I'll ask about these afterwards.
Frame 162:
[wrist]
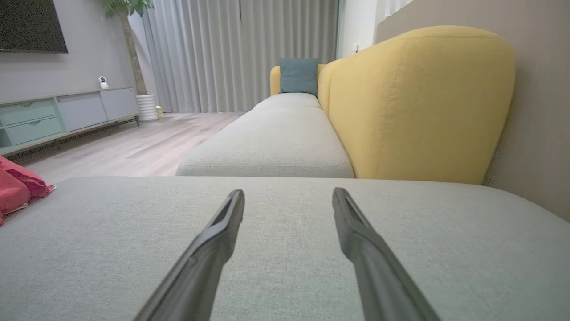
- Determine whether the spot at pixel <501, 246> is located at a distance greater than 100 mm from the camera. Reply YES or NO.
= YES
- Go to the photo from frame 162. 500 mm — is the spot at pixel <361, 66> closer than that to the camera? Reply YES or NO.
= NO
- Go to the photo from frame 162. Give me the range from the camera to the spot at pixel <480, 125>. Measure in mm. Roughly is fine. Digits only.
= 489
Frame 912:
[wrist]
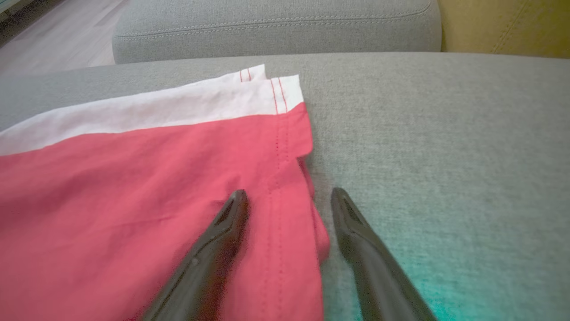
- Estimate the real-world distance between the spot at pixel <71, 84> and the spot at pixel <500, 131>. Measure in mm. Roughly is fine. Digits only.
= 344
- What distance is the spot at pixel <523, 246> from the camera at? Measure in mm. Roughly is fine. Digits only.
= 75
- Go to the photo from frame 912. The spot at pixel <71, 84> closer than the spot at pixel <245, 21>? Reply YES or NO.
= YES
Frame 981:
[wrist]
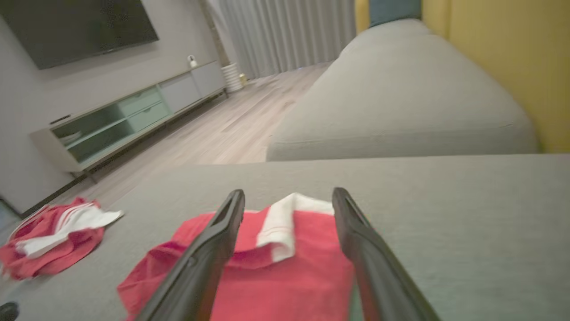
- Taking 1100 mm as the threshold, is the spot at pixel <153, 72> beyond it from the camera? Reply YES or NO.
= YES
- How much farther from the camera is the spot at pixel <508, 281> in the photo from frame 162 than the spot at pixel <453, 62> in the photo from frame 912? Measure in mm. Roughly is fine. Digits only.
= 64
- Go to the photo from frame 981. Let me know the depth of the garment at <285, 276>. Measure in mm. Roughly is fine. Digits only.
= 142
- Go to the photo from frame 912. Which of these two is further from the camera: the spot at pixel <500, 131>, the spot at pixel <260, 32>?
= spot at pixel <260, 32>
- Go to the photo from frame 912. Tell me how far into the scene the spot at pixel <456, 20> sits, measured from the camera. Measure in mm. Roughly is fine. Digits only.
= 294
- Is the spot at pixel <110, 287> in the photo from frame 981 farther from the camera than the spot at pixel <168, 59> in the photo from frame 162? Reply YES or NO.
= NO
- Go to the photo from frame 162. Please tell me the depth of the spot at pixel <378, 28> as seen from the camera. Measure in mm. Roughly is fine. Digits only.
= 1483
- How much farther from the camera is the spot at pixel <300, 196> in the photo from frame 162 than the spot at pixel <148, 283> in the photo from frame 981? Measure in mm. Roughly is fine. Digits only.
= 229
